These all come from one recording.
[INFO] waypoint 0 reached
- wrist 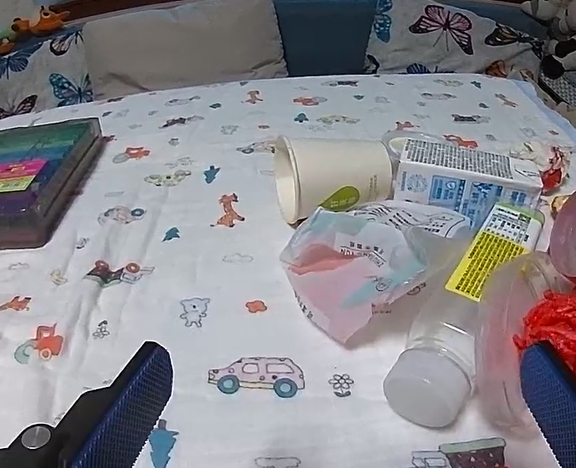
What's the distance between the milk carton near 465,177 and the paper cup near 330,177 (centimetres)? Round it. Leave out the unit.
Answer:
10
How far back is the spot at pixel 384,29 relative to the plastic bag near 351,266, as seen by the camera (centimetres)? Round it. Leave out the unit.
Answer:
97
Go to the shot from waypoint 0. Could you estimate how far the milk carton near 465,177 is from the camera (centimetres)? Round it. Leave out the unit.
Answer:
29
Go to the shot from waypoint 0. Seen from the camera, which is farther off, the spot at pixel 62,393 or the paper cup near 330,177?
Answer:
paper cup near 330,177
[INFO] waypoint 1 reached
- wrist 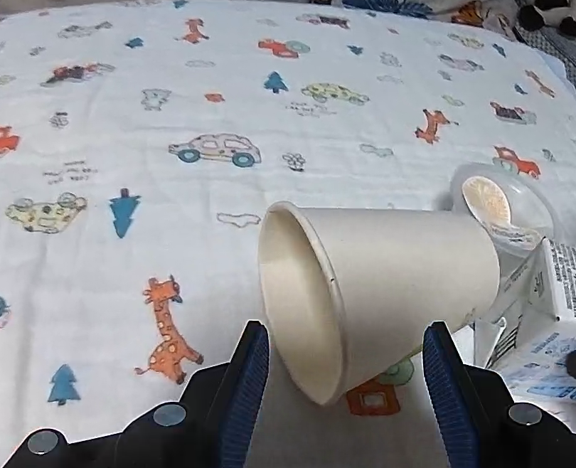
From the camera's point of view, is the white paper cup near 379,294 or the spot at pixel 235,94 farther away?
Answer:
spot at pixel 235,94
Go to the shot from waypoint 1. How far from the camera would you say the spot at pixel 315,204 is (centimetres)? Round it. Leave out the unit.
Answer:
24
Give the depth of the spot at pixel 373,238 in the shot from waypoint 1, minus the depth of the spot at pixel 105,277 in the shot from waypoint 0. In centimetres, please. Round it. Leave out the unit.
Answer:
-17
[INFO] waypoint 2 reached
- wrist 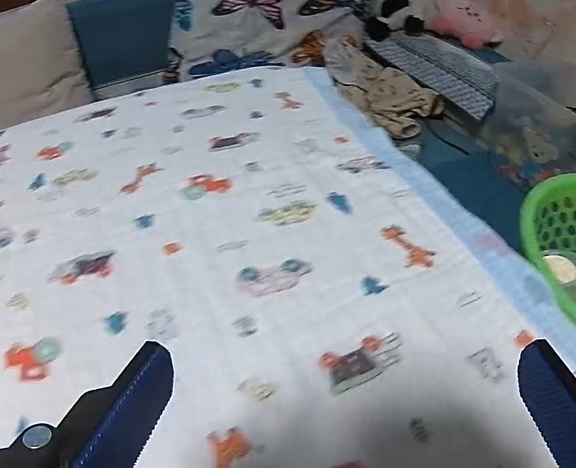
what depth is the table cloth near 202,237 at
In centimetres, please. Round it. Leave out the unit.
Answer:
35
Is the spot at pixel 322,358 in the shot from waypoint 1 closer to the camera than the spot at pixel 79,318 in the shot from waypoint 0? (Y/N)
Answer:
Y
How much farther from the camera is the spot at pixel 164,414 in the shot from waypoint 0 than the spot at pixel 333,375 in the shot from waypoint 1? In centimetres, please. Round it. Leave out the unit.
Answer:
8
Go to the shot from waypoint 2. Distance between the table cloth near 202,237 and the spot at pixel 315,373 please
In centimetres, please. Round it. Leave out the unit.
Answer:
15
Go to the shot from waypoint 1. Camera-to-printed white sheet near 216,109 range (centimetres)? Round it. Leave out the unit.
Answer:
29
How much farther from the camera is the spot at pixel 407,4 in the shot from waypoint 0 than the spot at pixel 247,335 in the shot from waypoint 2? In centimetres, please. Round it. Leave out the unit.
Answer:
92
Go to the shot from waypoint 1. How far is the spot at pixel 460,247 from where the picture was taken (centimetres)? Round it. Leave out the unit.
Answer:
16
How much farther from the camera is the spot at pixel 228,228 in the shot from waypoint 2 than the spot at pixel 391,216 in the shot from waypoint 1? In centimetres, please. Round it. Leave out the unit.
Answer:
20
